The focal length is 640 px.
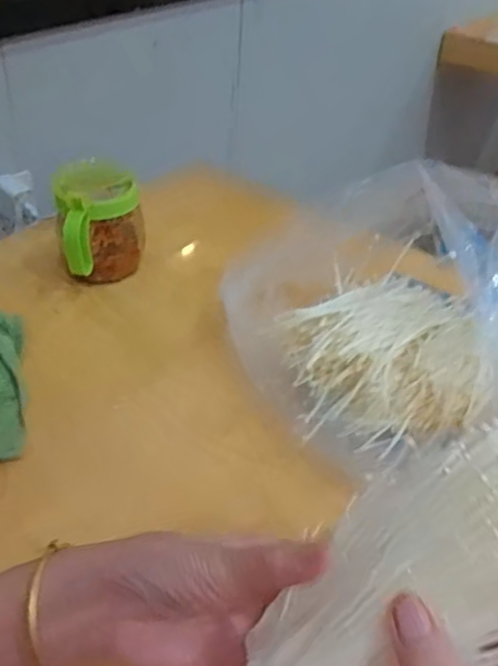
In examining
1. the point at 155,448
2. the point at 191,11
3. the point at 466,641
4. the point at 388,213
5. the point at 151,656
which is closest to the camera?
the point at 466,641

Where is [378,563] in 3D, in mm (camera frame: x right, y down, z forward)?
(51, 91, 255)

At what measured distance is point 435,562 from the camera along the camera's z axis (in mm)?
245

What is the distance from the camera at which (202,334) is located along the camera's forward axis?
565 millimetres

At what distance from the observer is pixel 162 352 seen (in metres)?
0.557

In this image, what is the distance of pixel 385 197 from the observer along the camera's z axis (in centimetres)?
54.2

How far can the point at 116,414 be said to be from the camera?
495 mm

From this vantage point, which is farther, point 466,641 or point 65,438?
point 65,438

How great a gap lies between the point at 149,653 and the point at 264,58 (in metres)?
1.017

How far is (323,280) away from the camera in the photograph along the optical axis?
0.584 m

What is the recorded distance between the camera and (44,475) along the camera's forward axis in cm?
44.1

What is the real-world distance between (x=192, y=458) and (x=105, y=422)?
0.262 ft

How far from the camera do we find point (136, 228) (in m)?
0.615

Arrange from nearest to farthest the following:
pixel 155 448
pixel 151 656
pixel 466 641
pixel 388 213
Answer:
pixel 466 641, pixel 151 656, pixel 155 448, pixel 388 213

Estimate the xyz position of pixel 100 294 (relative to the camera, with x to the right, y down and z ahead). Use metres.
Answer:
(-0.148, -0.038, 0.624)

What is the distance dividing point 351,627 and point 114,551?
0.112 m

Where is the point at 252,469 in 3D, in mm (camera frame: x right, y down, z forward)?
(2, 95, 449)

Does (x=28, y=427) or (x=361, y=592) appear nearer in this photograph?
(x=361, y=592)

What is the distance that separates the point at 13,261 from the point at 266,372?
309mm

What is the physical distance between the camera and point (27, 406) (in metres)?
0.488

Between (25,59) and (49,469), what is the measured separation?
1.743ft

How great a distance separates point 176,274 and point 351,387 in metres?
0.244
